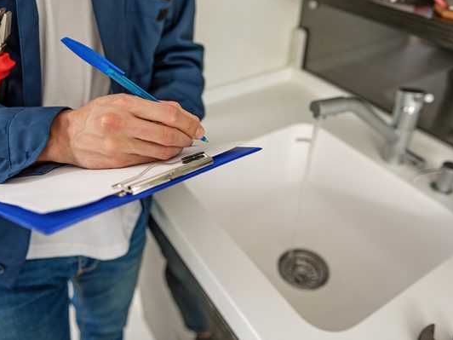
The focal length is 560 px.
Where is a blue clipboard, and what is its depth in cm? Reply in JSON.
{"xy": [84, 210], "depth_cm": 50.3}
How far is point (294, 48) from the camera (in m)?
1.24
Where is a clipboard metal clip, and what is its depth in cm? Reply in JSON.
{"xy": [163, 176], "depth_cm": 55.1}
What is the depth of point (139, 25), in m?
0.77
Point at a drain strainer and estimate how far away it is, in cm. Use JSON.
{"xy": [303, 268], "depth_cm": 99.0}
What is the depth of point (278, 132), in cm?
107.0
